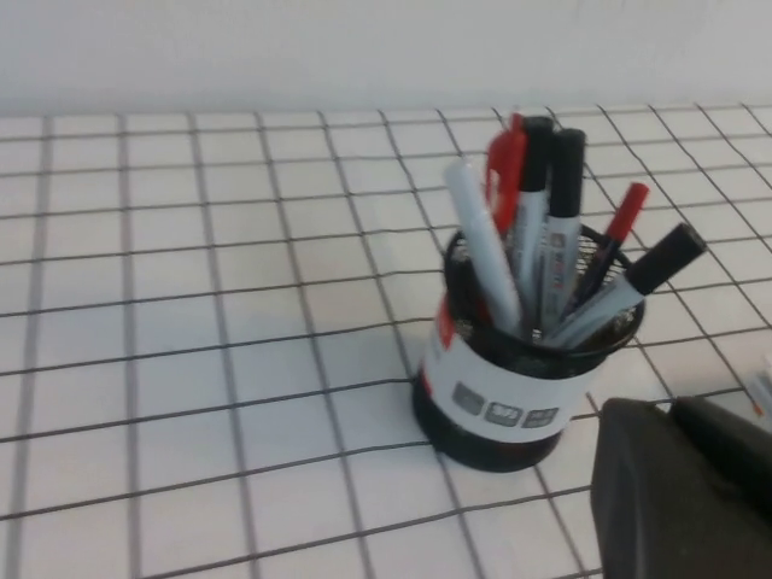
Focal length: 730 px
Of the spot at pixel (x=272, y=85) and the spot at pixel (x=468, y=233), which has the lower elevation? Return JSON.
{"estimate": "spot at pixel (x=272, y=85)"}

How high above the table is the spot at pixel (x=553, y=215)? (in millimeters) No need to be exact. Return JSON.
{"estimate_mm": 110}

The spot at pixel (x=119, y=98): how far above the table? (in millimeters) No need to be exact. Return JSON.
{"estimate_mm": 15}

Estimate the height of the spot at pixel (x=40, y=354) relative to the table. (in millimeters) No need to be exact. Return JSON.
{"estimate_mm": 0}

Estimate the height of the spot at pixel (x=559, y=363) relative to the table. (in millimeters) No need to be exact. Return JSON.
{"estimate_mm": 85}

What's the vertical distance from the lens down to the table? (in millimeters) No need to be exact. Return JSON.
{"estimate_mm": 313}

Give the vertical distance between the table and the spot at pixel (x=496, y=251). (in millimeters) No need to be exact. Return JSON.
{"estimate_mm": 105}

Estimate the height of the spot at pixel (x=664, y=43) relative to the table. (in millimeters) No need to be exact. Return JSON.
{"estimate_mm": 58}

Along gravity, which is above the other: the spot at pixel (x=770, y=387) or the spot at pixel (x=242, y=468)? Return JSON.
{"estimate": "spot at pixel (x=770, y=387)"}

